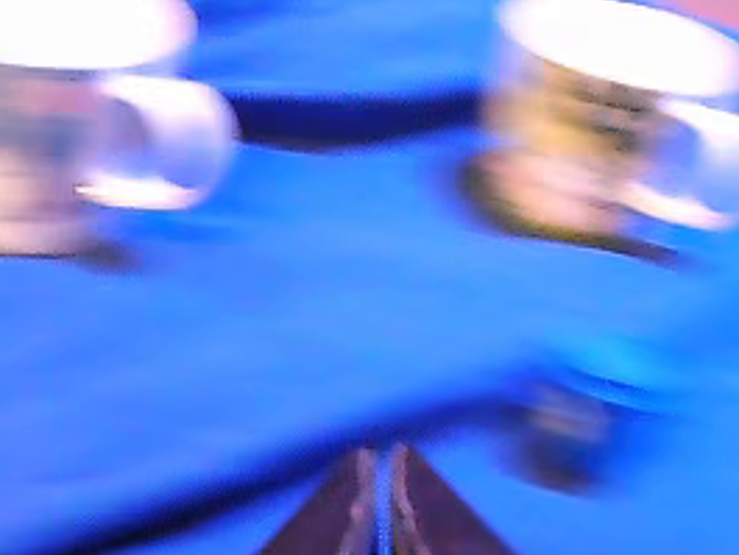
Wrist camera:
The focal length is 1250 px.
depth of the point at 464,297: 45.8 centimetres
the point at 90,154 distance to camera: 42.7 centimetres
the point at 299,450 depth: 37.4 centimetres
